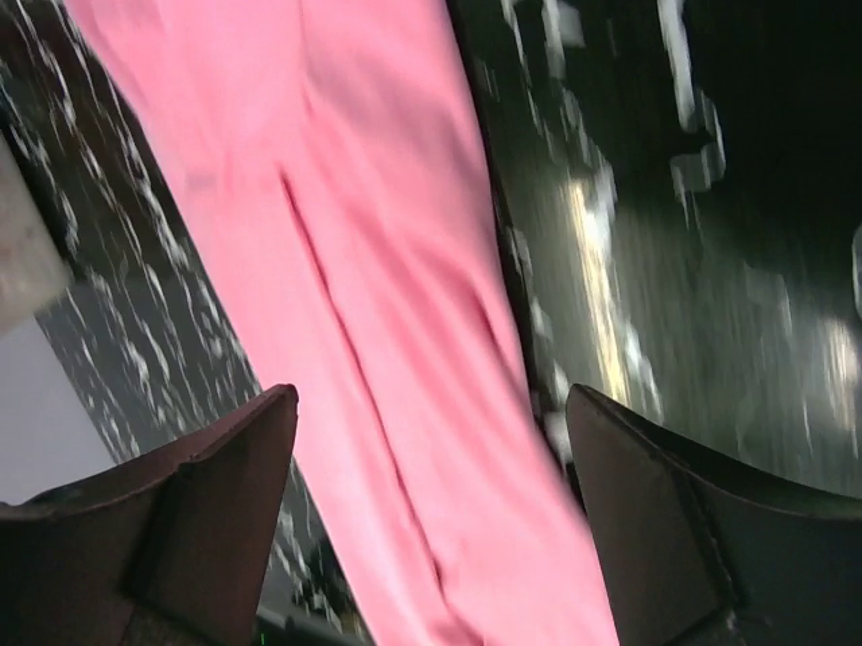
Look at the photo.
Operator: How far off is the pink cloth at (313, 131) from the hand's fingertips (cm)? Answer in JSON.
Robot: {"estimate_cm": 17.0}
